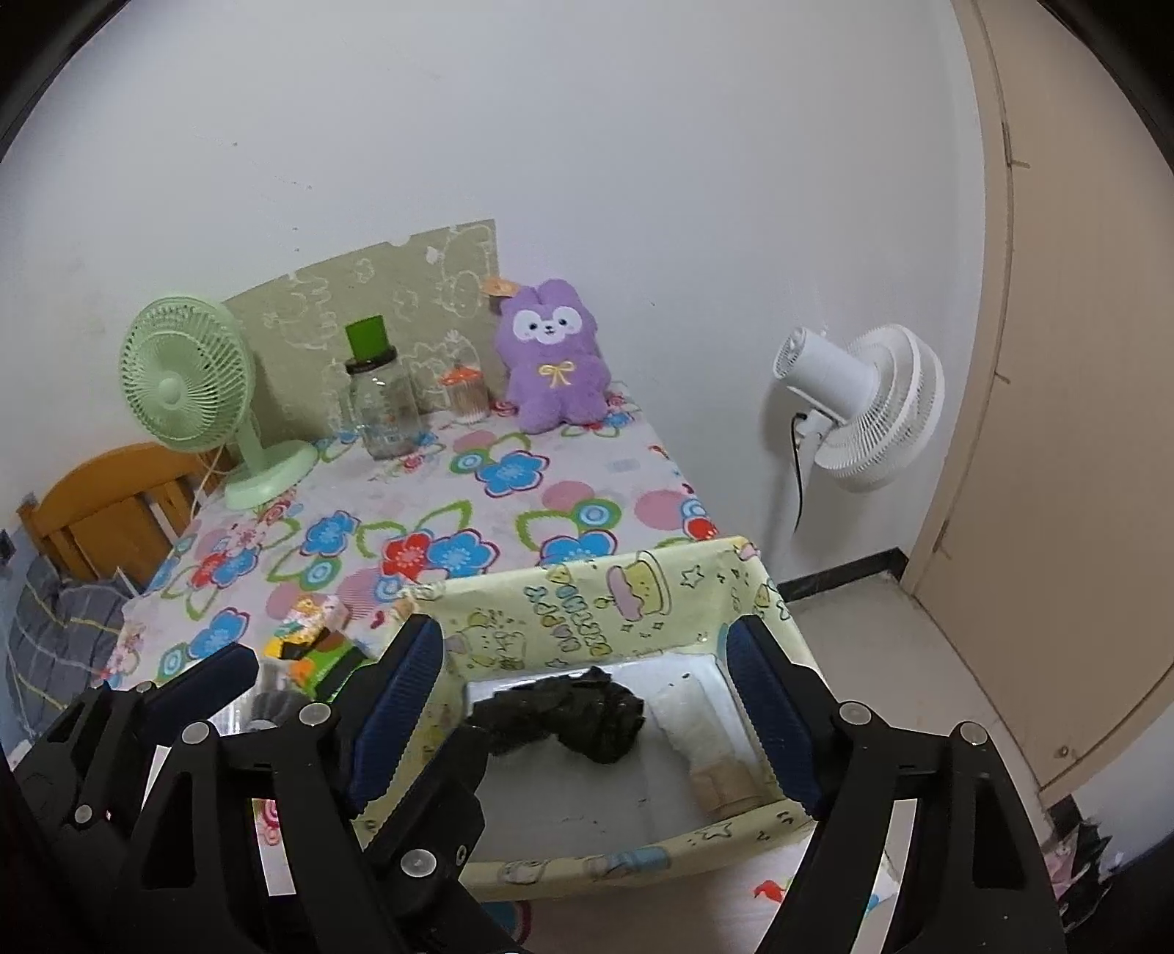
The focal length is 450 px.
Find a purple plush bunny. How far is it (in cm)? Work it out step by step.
Pixel: (555, 360)
Edges: (503, 364), (599, 347)
Size in the image = √((599 − 503)² + (364 − 347)²) = 97 px
Real size ≈ 12.9 cm
Depth = focal length × real size / size in the image = 450 × 12.9 / 97 = 59.8 cm
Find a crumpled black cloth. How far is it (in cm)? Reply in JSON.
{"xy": [566, 720], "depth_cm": 22.4}
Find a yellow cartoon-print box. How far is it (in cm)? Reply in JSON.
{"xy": [588, 610], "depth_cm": 24.6}
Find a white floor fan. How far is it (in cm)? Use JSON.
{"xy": [859, 404], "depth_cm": 58.4}
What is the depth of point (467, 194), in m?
0.51
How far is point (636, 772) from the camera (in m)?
0.22
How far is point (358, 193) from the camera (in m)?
0.47
